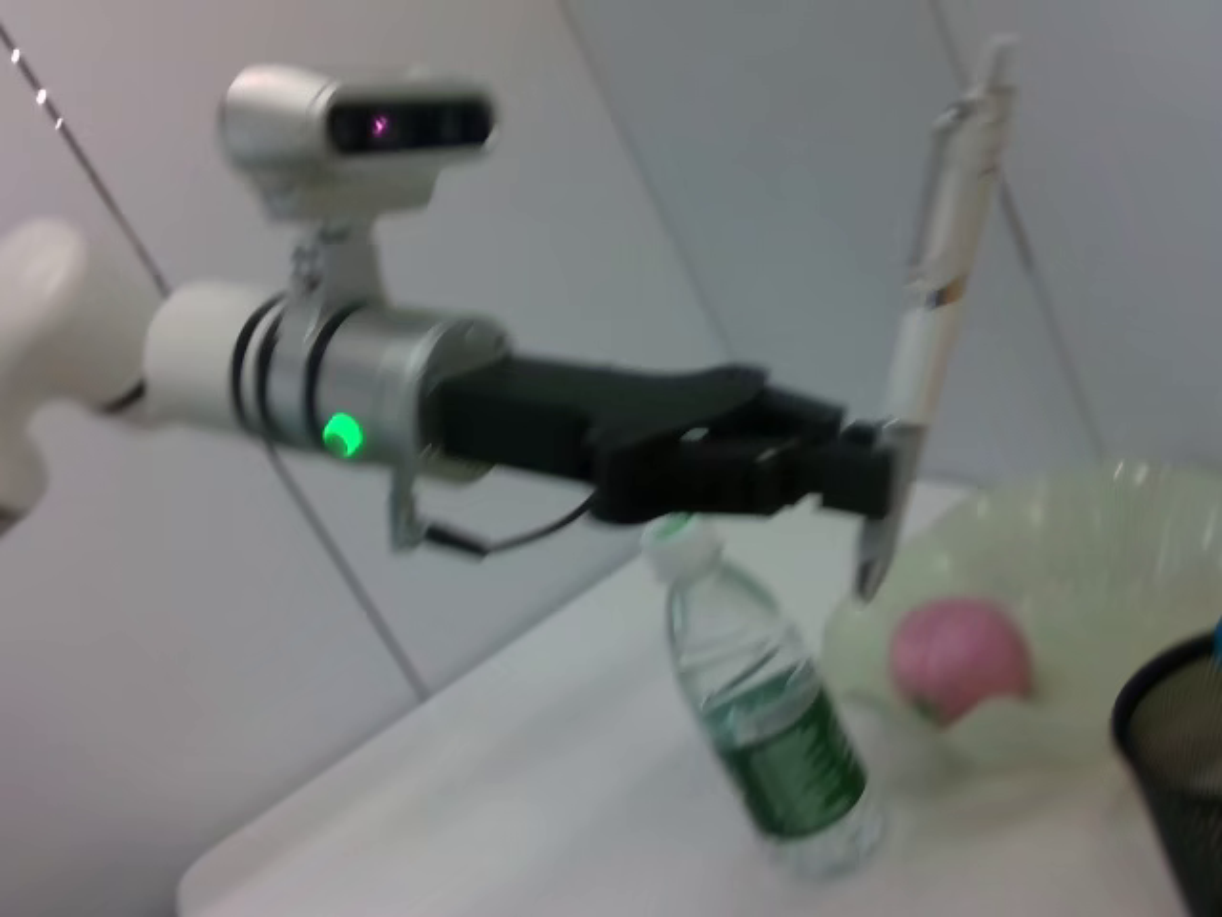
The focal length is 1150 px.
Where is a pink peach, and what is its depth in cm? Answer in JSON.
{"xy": [963, 654], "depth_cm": 55.1}
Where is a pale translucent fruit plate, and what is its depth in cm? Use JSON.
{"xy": [1098, 543], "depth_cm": 62.9}
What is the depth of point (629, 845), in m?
0.63
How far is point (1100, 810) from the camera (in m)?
0.49
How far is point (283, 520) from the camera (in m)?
0.90
